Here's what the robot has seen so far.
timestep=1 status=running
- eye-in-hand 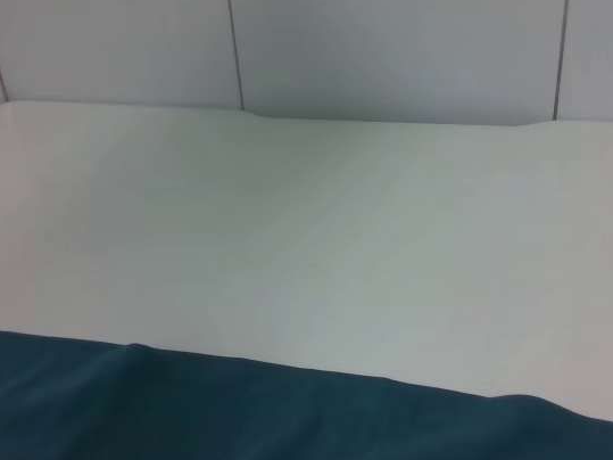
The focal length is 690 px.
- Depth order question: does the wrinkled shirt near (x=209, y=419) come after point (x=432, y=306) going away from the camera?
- no
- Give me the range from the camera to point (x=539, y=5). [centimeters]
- ~76.4 centimeters
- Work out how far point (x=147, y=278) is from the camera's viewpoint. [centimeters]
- ~58.8 centimeters
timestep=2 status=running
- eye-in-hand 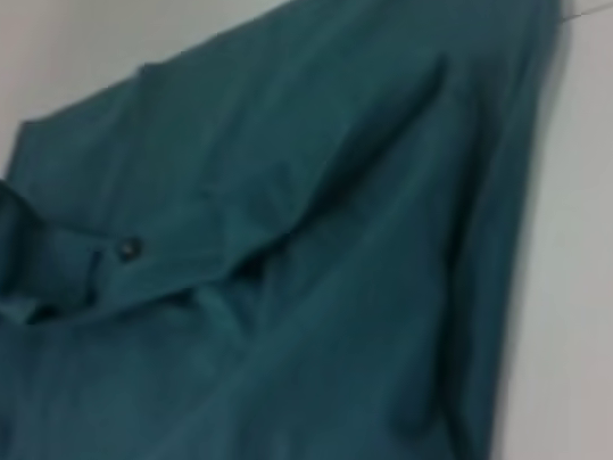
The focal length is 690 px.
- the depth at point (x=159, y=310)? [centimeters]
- ~43.3 centimeters
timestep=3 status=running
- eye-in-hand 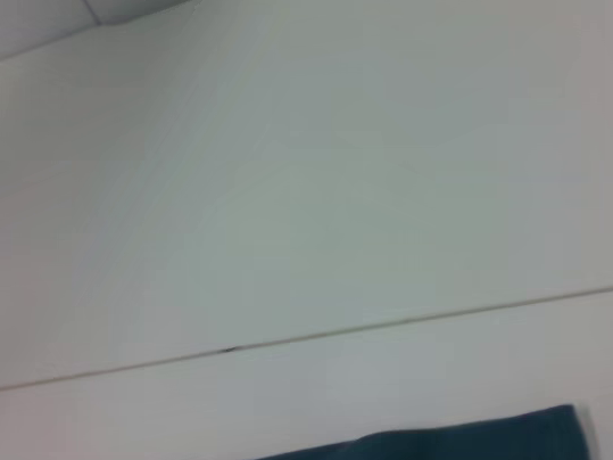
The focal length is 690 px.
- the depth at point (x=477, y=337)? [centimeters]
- ~36.7 centimeters
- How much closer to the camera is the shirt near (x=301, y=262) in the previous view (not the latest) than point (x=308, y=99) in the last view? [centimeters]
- 22.6 centimeters
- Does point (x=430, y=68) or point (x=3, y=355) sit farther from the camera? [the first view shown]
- point (x=430, y=68)
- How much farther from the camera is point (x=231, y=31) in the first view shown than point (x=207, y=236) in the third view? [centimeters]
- 36.7 centimeters
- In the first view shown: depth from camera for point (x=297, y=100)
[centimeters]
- ~91.2 centimeters
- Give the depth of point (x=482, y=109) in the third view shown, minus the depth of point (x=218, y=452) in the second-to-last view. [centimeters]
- 16.8 centimeters
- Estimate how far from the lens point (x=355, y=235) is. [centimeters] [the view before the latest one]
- ~37.5 centimeters
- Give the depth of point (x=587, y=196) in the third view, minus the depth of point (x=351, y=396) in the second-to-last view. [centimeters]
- 8.7 centimeters
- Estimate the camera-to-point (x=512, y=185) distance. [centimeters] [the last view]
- ~44.0 centimeters
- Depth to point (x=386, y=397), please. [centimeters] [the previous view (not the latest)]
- ~31.3 centimeters
